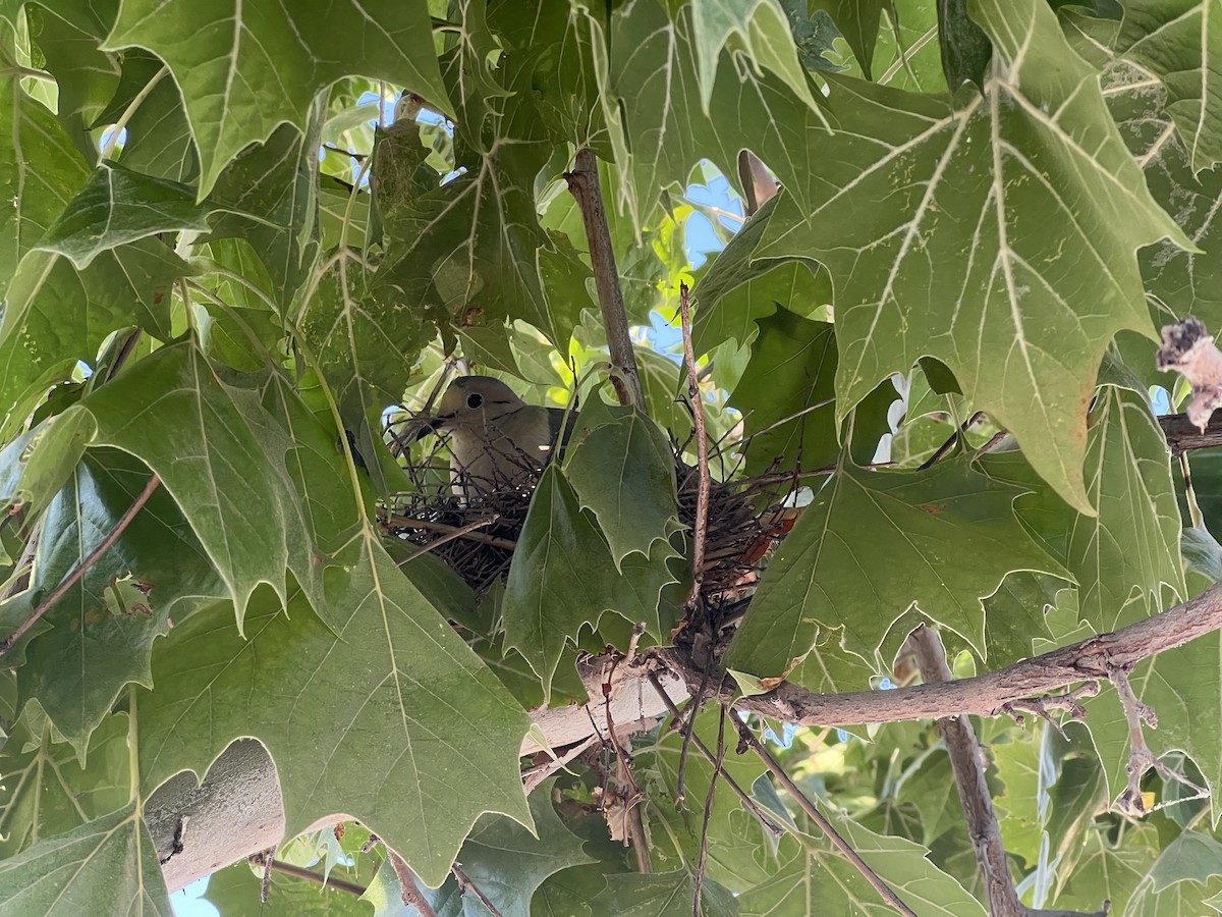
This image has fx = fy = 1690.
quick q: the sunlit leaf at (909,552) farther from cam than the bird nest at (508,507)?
no
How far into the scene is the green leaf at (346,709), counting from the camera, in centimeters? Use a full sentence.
From where the picture was taken, the green leaf at (346,709) is about 64.6 centimeters away.
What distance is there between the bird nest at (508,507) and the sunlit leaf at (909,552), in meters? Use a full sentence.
The distance from the bird nest at (508,507) to the sunlit leaf at (909,552) is 0.228 meters.
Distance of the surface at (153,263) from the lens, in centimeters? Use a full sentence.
From the viewpoint of this photo, the surface at (153,263) is 64.0 centimeters away.
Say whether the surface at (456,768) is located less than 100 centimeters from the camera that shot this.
yes
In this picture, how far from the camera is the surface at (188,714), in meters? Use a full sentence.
The camera sees the surface at (188,714) at a depth of 0.648 meters.
